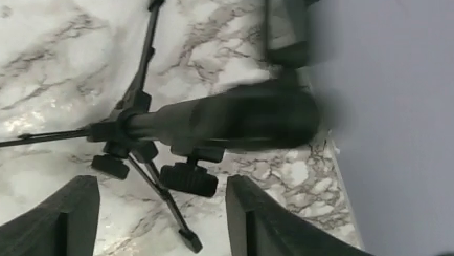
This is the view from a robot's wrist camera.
[INFO] left/right shift for the tripod at pixel (145, 123): left 1 centimetre
[INFO] forward reach from the fingertips to the tripod at pixel (145, 123): 6 centimetres
